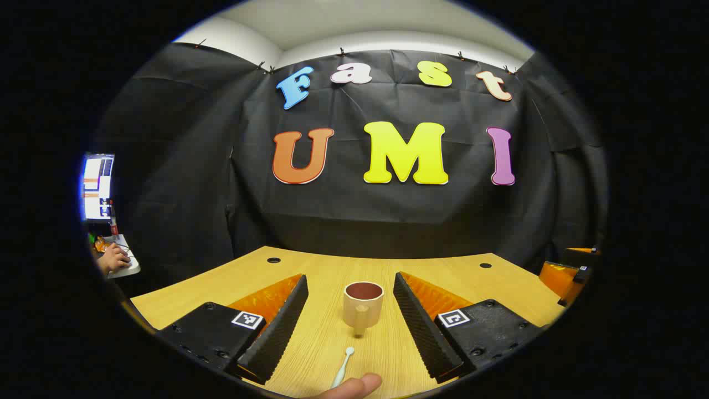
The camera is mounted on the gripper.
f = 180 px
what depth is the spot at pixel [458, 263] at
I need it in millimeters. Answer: It's about 531 mm away.
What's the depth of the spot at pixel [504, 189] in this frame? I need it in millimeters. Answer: Somewhere near 571 mm.
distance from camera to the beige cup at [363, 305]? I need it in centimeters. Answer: Maybe 23.4 cm.
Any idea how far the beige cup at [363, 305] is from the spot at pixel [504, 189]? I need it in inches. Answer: About 30.9 in, straight-line.
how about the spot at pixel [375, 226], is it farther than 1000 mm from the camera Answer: No
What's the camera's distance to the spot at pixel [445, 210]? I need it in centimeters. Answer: Roughly 61.2 cm.
